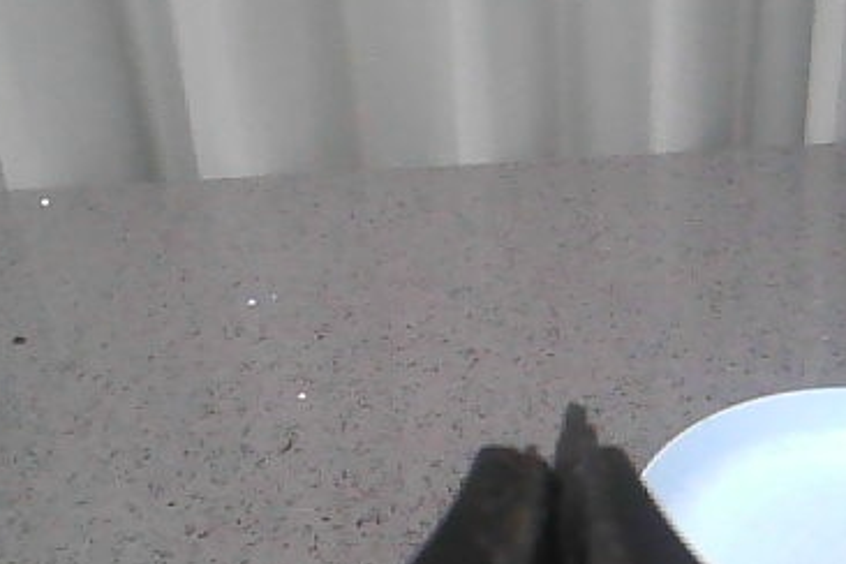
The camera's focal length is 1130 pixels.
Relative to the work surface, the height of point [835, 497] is 0.0 centimeters.
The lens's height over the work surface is 28.1 centimeters.
